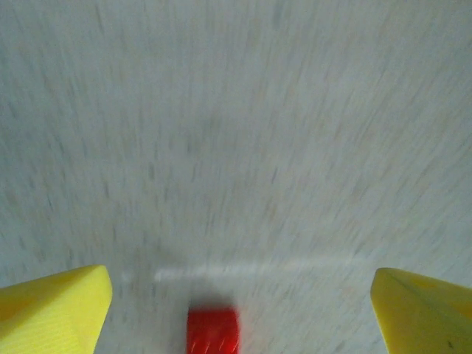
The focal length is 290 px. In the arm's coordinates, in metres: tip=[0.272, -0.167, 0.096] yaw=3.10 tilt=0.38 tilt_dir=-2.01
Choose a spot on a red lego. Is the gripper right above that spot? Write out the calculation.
Red lego: pixel (212, 327)
Where the gripper would land: (219, 216)
Error right in the image ≈ -0.006 m
Error up in the image ≈ -0.063 m
Image right, in the arm's axes = (cos(yaw), sin(yaw)) = (cos(3.10), sin(3.10)) = (-0.999, 0.042)
Image up, in the arm's axes = (-sin(yaw), cos(yaw)) = (-0.042, -0.999)
Move = error right × image right + error up × image up = -0.006 × (-0.999, 0.042) + (-0.063) × (-0.042, -0.999) = (0.009, 0.063) m
New position = tip + move = (0.272, -0.167) + (0.009, 0.063) = (0.281, -0.104) m
Length of the move = √(0.009² + 0.063²) = 0.064 m
Lined up (within 0.02 m)? 0.064 ≥ 0.02, so no
